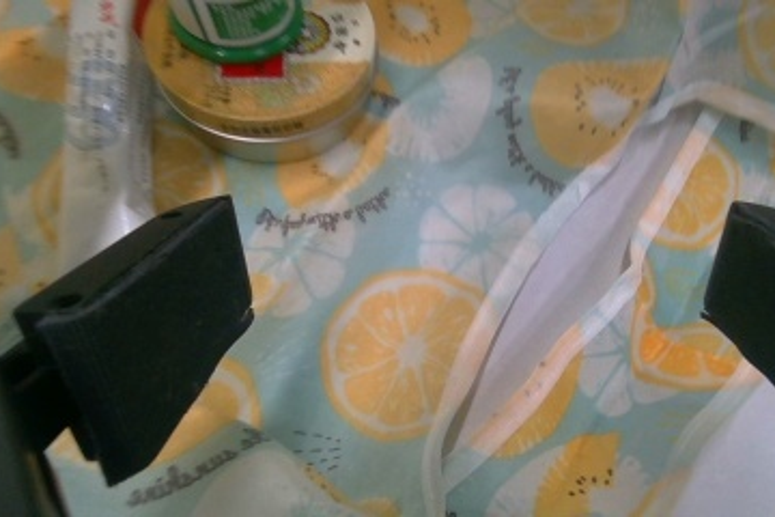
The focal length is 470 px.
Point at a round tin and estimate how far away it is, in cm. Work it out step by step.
Position in the image: (272, 110)
Edges: (158, 80), (371, 80)
Size in pixels = 371 - 158 = 213 px
Physical size ≈ 6.2 cm
Depth = focal length × physical size / size in pixels = 470 × 6.2 / 213 = 13.7 cm
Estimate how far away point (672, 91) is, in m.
0.166
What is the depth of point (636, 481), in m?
0.136
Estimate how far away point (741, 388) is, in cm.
15.1
